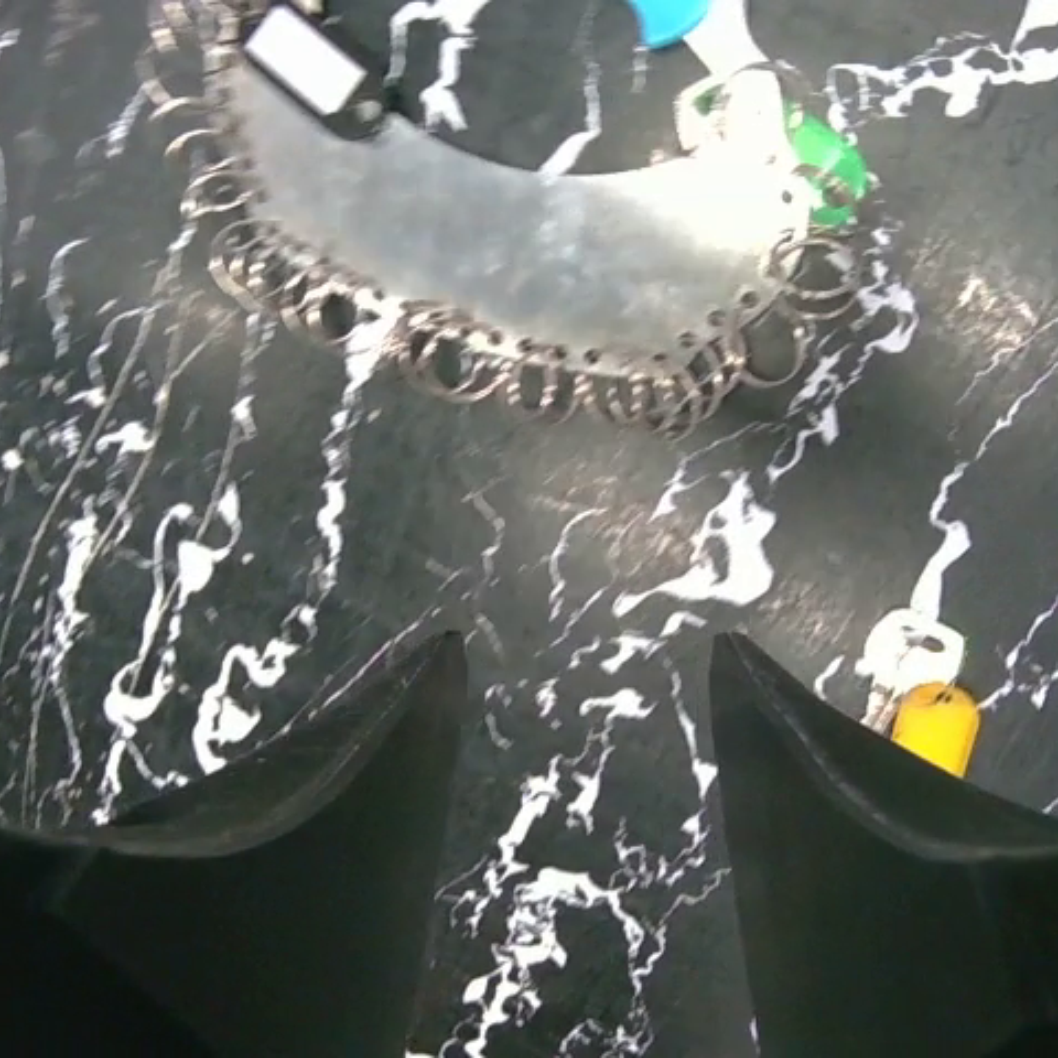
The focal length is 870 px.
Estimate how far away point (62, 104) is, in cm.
26.2
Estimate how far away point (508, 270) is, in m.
0.241
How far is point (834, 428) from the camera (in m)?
0.234
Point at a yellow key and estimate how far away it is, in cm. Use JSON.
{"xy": [937, 717], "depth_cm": 24.8}
